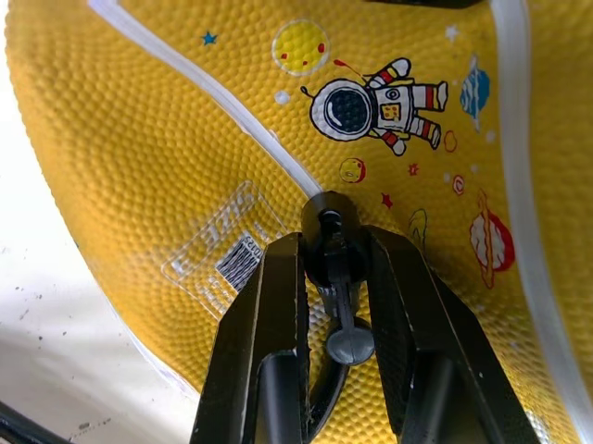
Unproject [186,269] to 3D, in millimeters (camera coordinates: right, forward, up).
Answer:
(-29, 95, -13)

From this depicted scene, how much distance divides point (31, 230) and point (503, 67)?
156 millimetres

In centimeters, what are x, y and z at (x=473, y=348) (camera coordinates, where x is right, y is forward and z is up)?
(3.0, 6.1, -2.2)

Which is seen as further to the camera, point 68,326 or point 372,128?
point 68,326

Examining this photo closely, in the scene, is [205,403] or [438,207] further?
[438,207]

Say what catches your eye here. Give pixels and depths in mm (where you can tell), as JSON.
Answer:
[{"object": "needle", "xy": [326, 231]}, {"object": "black hose", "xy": [322, 384], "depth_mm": 100}]

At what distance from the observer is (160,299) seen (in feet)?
0.307

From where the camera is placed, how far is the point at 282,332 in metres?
0.062

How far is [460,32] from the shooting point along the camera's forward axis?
68mm

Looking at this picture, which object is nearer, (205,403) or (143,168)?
(205,403)

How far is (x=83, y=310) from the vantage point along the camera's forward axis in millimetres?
144

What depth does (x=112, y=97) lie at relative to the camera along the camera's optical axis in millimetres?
80

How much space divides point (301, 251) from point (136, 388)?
0.380 ft

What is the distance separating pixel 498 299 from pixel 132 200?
3.20 inches

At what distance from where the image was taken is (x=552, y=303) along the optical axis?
0.062m

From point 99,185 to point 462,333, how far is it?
79 millimetres

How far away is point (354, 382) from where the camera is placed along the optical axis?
0.100 meters

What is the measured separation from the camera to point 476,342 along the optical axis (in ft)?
0.203
